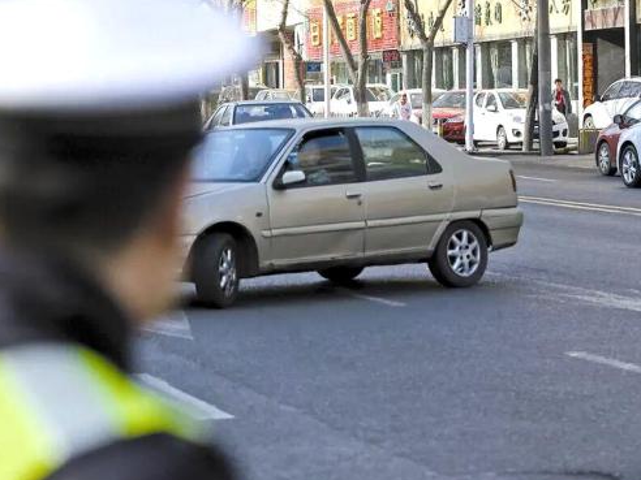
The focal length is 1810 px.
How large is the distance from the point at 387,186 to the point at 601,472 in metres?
6.83

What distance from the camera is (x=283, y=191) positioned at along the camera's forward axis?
13730 mm

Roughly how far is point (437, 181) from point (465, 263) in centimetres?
70

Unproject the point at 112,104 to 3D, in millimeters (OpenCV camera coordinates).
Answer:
(-158, -103, 1379)

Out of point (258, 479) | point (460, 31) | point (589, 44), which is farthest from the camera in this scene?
point (589, 44)

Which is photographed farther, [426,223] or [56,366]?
[426,223]

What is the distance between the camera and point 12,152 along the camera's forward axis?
136 cm

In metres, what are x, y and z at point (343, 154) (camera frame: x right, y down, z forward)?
(0.18, -0.68, 14.22)

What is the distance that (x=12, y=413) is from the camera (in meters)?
1.20

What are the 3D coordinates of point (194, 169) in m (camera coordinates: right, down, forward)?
(-0.11, -0.06, 1.52)

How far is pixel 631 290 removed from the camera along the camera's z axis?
1413 centimetres

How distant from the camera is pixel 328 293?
14.5 metres

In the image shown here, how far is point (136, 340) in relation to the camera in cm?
142

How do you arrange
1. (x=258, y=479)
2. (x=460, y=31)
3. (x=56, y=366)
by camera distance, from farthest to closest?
(x=460, y=31) > (x=258, y=479) > (x=56, y=366)

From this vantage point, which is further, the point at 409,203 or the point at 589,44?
the point at 589,44

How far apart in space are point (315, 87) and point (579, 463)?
56075mm

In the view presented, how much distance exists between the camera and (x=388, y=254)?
46.6 feet

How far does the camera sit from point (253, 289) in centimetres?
1486

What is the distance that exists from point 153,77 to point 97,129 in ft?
0.20

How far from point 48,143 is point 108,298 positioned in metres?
0.13

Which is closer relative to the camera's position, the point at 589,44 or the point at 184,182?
the point at 184,182

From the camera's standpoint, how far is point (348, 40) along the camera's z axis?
227 feet

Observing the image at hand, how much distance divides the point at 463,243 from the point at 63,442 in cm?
1352
